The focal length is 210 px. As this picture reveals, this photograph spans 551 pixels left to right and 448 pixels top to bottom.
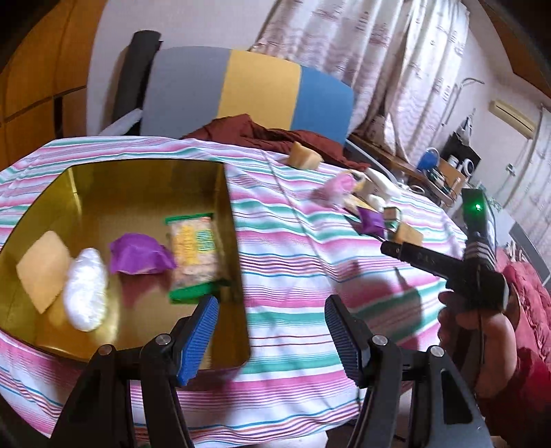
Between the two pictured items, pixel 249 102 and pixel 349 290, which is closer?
pixel 349 290

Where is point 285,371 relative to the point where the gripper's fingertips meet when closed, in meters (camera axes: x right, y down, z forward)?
(0.013, 0.073, 0.020)

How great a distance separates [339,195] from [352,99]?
41.87 inches

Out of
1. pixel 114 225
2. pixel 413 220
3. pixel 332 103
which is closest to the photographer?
pixel 114 225

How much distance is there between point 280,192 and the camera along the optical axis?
0.362 meters

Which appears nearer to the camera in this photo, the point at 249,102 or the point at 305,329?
the point at 305,329

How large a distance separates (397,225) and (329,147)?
0.455 meters

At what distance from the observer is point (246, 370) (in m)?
0.144

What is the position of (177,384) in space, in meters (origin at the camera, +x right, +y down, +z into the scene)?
(-0.033, 0.051, 0.057)

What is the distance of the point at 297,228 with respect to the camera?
0.297 metres

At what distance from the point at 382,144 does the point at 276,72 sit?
855 millimetres

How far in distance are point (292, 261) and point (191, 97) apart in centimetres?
94.7

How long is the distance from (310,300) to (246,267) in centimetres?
7.6

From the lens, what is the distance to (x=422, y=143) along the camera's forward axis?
1395 millimetres

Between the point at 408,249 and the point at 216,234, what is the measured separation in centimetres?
19.6

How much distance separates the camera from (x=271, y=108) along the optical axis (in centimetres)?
89.9

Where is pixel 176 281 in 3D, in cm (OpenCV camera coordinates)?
(-8.3, 3.6, 17.2)

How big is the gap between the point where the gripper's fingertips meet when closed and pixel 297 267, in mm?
115

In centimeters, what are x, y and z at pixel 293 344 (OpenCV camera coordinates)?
(2.1, 9.1, 17.0)

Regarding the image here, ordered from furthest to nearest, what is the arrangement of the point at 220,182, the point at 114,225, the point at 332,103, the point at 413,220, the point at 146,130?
the point at 332,103, the point at 146,130, the point at 413,220, the point at 220,182, the point at 114,225

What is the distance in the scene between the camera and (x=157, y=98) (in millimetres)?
716

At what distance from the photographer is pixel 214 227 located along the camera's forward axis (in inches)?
9.00

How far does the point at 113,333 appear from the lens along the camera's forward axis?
13.2cm

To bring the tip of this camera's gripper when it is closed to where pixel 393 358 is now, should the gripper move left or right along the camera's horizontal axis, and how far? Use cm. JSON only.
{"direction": "right", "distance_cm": 4.5}

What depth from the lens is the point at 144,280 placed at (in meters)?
0.175

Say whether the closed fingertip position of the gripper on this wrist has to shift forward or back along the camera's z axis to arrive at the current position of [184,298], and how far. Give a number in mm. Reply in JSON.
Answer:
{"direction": "forward", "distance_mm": 41}
